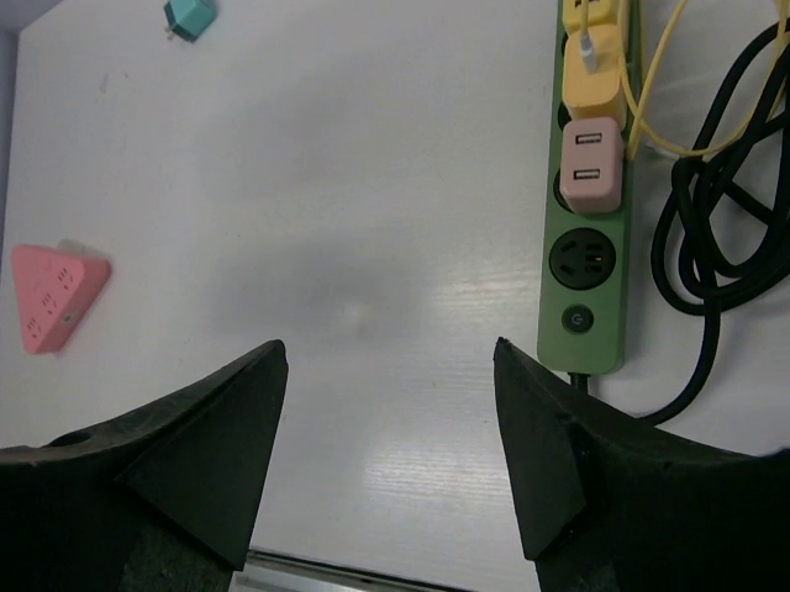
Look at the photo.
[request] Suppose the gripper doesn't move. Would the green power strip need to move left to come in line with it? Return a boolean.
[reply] True
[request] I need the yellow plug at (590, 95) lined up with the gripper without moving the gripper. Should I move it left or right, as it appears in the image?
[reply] Left
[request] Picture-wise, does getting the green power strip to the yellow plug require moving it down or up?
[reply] Up
